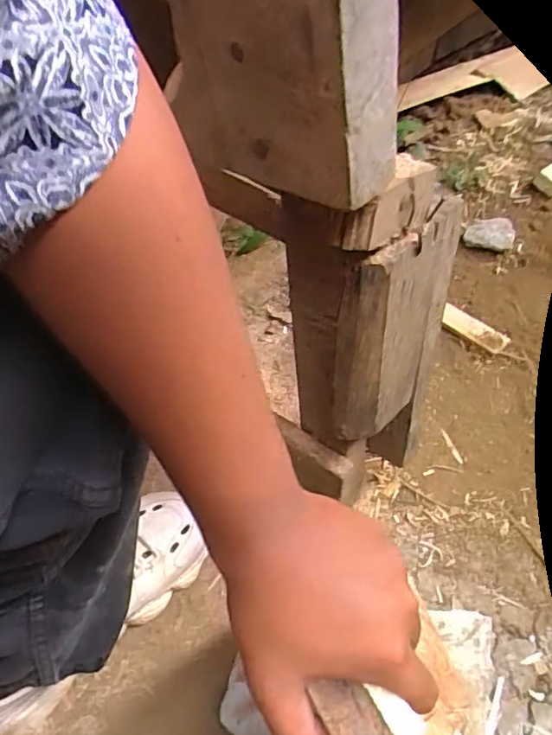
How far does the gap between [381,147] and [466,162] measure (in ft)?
3.046

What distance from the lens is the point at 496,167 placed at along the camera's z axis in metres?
1.091

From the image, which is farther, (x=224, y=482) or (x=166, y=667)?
(x=166, y=667)

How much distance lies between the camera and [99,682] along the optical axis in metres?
0.538

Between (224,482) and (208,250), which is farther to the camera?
(224,482)

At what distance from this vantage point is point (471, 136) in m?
1.206

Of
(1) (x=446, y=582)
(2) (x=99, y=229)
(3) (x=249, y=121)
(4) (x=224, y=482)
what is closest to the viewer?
(2) (x=99, y=229)

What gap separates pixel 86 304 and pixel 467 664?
1.465ft

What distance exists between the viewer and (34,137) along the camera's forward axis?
0.535 feet

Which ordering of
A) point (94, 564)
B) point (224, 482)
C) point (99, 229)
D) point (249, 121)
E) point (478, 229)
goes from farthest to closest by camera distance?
point (478, 229) → point (94, 564) → point (249, 121) → point (224, 482) → point (99, 229)

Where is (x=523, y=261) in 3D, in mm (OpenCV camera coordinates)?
(403, -172, 929)

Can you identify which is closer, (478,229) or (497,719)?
(497,719)

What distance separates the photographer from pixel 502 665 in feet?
1.786

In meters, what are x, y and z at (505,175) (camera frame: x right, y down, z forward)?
(0.427, -0.358, 1.064)

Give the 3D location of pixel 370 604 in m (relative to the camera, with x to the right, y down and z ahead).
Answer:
(0.048, 0.121, 0.292)

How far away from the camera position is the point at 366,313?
15.62 inches

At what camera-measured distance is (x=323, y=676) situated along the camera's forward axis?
0.950 feet

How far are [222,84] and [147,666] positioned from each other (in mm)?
506

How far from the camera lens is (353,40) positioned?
0.817 ft

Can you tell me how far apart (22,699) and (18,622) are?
12.8cm

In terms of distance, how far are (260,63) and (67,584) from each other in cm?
36.0

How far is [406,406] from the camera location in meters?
0.541

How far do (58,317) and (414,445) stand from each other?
0.440 meters
